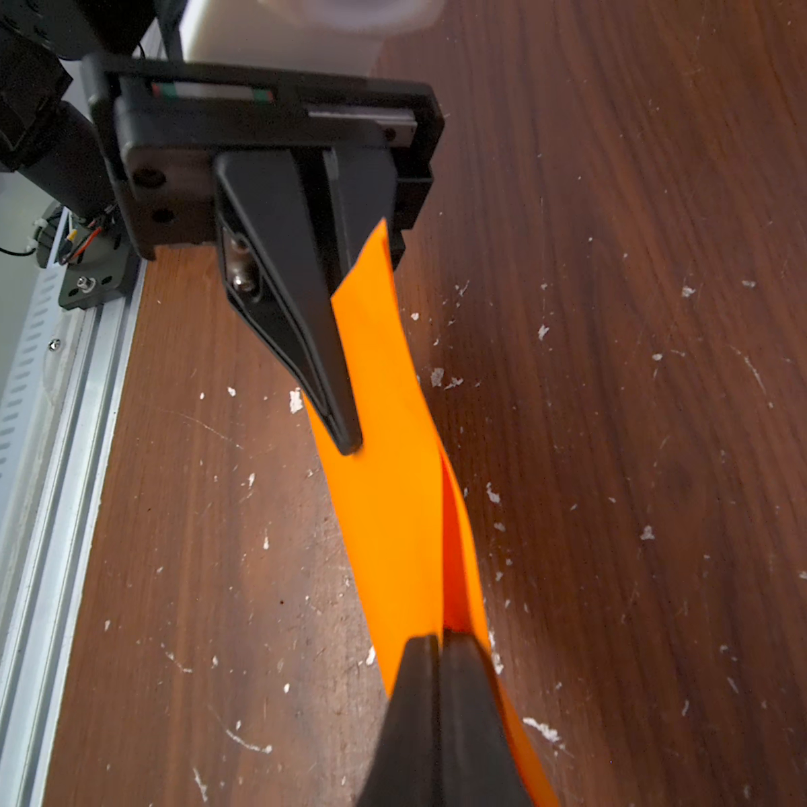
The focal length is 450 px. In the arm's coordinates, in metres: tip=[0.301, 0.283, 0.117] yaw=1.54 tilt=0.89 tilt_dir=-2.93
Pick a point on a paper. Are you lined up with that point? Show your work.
Paper: pixel (396, 489)
Spot straight below the gripper: (493, 635)
Offset right in the image ≈ -0.004 m
Offset up in the image ≈ 0.034 m
Image right, in the arm's axes = (cos(yaw), sin(yaw)) = (cos(1.54), sin(1.54)) = (0.031, 1.000)
Image up, in the arm's axes = (-sin(yaw), cos(yaw)) = (-1.000, 0.031)
Move = offset right × image right + offset up × image up = -0.004 × (0.031, 1.000) + 0.034 × (-1.000, 0.031) = (-0.034, -0.003) m
Goal = tip + move = (0.301, 0.283) + (-0.034, -0.003) = (0.267, 0.280) m
Distance to move = √((-0.034)² + (-0.003)²) = 0.034 m
Lined up (within 0.02 m)? 0.034 ≥ 0.02, so no
